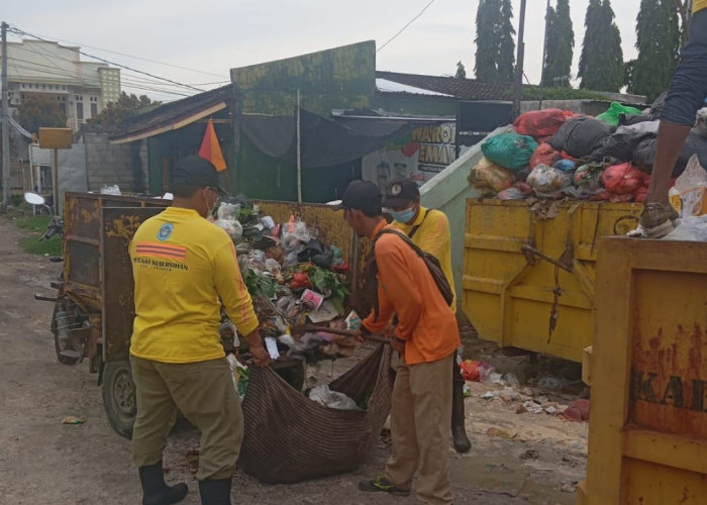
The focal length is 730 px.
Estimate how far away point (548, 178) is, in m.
6.031
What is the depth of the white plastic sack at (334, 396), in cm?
462.1
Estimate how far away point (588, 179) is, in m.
5.910
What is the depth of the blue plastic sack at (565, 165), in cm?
619.9
